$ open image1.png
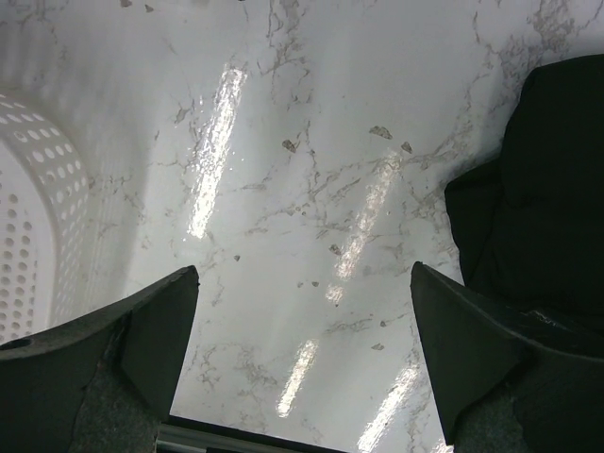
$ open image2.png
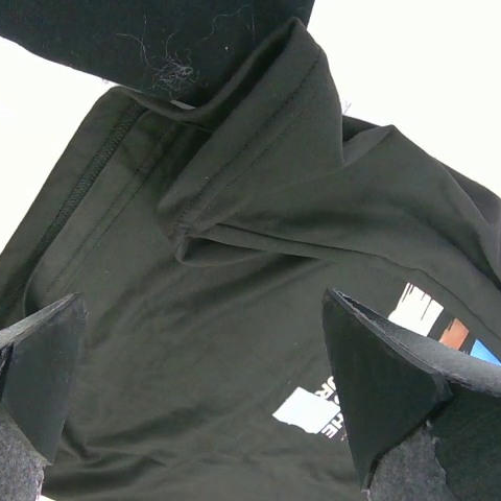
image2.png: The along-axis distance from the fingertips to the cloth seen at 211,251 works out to 6.0 cm.
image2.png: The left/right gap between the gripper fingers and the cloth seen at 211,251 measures 0.4 cm right.
